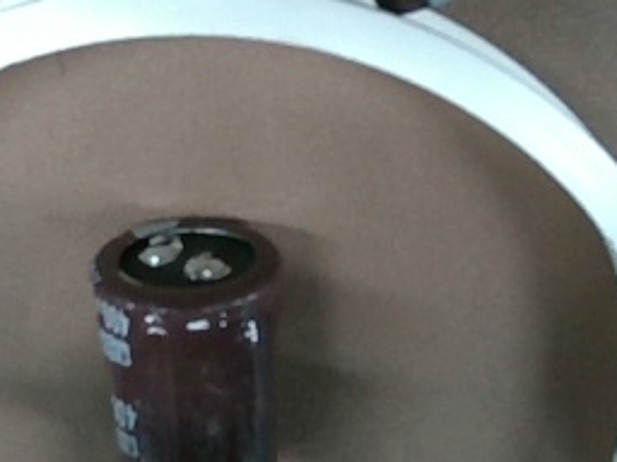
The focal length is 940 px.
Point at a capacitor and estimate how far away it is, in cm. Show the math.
Position in the image: (186, 287)
Edge pixels: (115, 416), (274, 415)
Apparent span = sqrt((274 - 115)**2 + (416 - 415)**2) = 159 px
Actual span ~ 2.5 cm
Distance = focal length * actual span / apparent span = 940 * 2.5 / 159 = 14.8 cm
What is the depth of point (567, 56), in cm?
14.4
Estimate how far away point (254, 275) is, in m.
0.144
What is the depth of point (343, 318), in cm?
16.6
